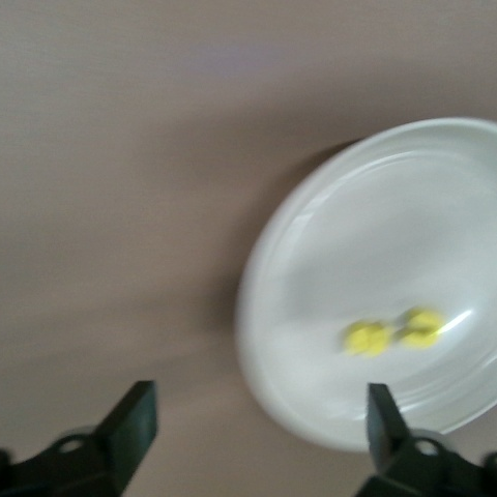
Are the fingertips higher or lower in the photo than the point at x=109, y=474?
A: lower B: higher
B
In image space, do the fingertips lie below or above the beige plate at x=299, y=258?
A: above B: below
B
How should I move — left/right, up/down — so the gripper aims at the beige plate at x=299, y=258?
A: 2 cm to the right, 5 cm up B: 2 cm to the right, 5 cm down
A
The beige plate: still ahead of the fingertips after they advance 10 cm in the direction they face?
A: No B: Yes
A
